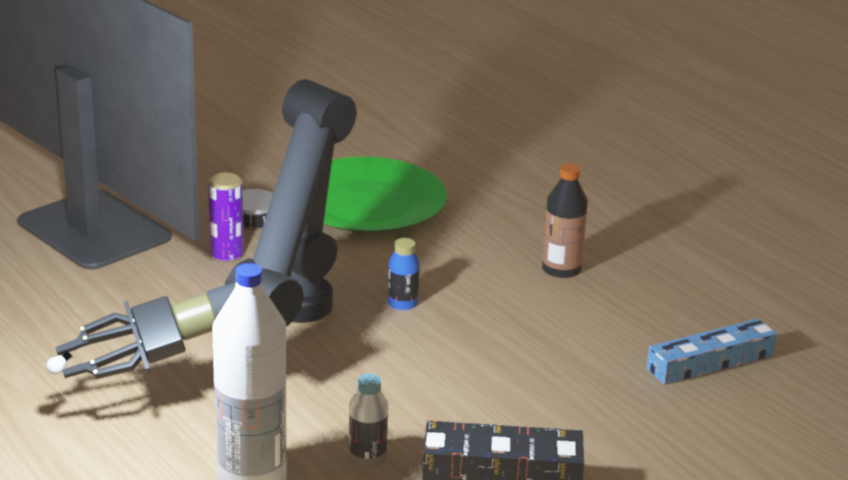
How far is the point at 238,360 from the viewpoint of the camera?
2020mm

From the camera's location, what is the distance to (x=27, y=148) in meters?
2.973

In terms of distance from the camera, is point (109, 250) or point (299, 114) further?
point (109, 250)

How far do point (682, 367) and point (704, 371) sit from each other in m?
0.044

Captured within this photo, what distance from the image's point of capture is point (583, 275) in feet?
8.697

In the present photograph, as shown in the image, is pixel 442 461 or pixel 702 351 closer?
pixel 442 461

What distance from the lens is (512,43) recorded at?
137.02 inches

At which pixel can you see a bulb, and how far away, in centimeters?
[58, 363], 219.6 centimeters

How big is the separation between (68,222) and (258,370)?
801 millimetres

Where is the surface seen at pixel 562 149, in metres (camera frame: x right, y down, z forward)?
(0.250, -0.163, 3.048)

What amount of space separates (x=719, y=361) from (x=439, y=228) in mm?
565

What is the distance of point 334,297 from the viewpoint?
2.565 metres

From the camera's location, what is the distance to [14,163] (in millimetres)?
2920

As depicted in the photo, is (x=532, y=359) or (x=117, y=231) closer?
(x=532, y=359)

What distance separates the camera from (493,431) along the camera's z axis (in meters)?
2.157

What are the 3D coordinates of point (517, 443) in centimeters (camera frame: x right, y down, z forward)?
(11.8, 25.7, 213.6)

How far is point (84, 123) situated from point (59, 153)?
0.486 feet

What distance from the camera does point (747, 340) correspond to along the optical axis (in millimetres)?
2425
